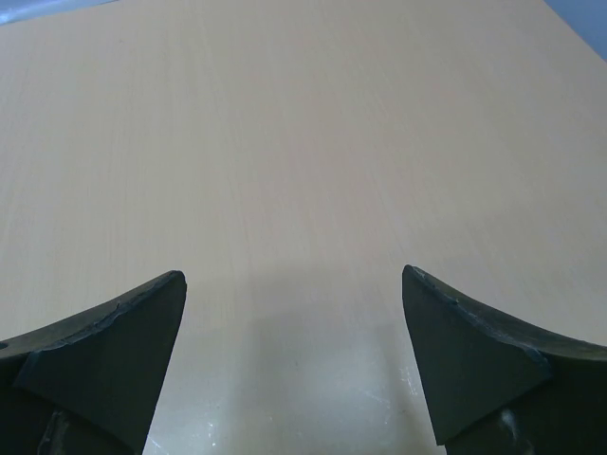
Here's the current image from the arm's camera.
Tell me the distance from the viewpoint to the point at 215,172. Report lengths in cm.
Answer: 26.0
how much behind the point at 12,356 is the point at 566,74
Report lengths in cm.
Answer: 22.0
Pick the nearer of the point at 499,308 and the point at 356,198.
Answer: point at 499,308
